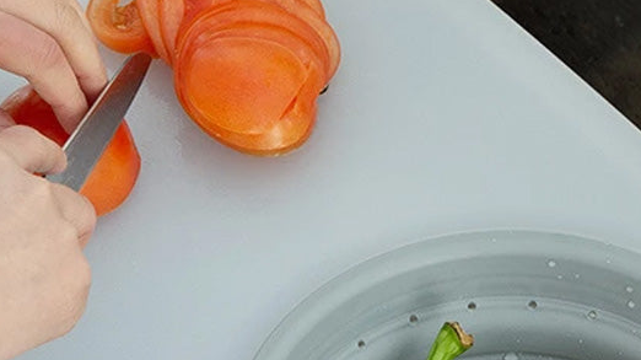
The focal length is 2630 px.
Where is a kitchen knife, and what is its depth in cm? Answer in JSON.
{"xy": [101, 122], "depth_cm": 105.3}
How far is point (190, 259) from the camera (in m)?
1.073
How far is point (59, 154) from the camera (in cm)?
100.5
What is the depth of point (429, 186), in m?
1.087
